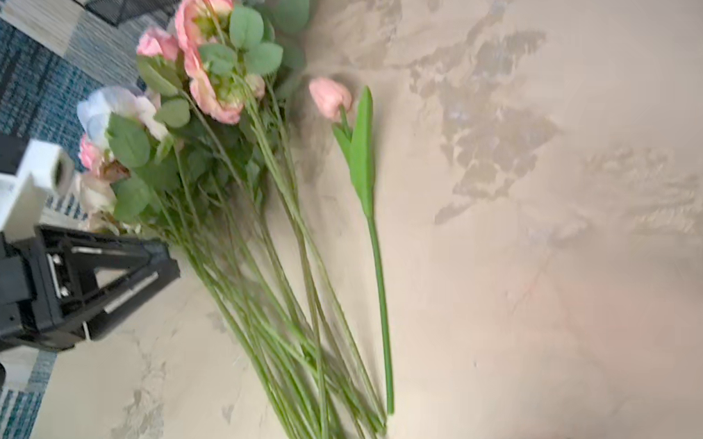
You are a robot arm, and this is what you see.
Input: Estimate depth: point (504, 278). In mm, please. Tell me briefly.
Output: Point (504, 278) lies at roughly 342 millimeters from the camera.
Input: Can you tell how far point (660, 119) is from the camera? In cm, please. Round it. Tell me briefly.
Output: The camera is separated from point (660, 119) by 32 centimeters.
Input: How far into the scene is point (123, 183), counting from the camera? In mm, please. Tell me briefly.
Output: Point (123, 183) has a depth from the camera of 555 millimeters.
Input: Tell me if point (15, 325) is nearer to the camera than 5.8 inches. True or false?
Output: False
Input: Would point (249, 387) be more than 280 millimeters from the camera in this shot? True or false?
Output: True
